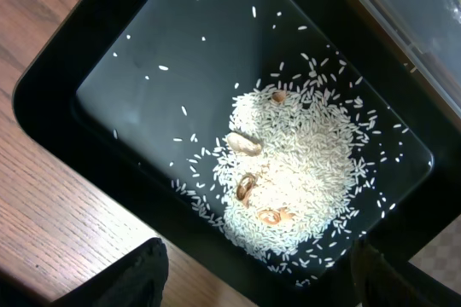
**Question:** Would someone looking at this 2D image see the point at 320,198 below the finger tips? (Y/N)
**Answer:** N.

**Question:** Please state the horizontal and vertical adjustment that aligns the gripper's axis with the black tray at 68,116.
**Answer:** Just 136 mm to the left and 9 mm up.

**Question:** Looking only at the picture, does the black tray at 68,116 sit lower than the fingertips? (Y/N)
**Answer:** N.

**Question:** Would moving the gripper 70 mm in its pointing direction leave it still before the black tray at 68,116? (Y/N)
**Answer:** Y

